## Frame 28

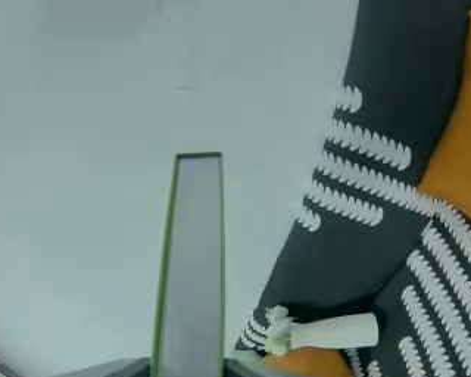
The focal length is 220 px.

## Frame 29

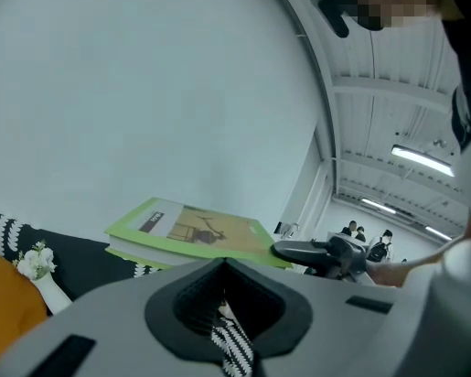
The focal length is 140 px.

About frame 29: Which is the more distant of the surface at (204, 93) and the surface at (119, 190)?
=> surface at (204, 93)
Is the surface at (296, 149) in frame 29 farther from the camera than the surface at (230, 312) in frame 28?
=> yes
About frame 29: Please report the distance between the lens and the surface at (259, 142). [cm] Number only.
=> 91.5
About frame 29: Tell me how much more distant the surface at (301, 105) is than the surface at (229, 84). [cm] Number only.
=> 62.2
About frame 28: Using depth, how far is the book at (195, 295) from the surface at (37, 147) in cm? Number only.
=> 56.3
